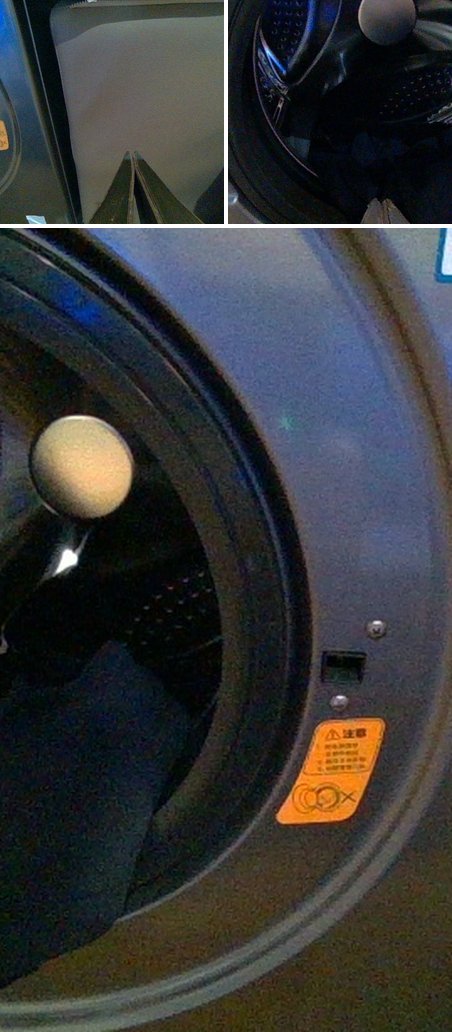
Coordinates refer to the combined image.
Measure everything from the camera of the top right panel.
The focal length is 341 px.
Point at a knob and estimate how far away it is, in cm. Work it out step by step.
Pixel: (386, 14)
Edge pixels: (360, 28), (413, 2)
Span in the image = sqrt((413 - 360)^2 + (28 - 2)^2) = 59 px
Actual span ≈ 10.7 cm
Distance from the camera = focal length * actual span / span in the image = 341 * 10.7 / 59 = 61.8 cm
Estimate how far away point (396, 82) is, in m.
0.713
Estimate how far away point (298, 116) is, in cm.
67.3
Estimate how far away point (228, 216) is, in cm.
30.4
